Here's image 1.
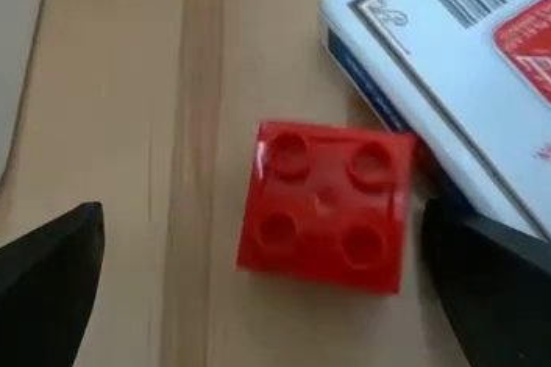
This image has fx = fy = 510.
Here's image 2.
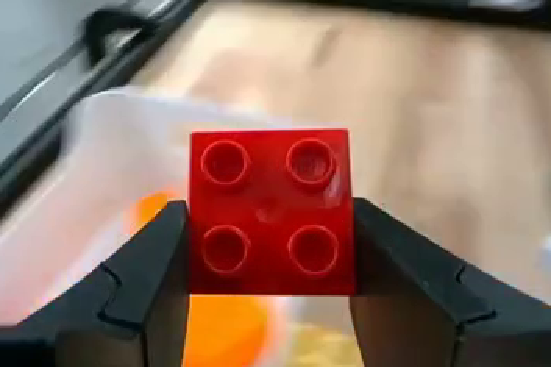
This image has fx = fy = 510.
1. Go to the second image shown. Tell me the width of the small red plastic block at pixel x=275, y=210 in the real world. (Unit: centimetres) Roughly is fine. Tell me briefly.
Around 3 centimeters across.
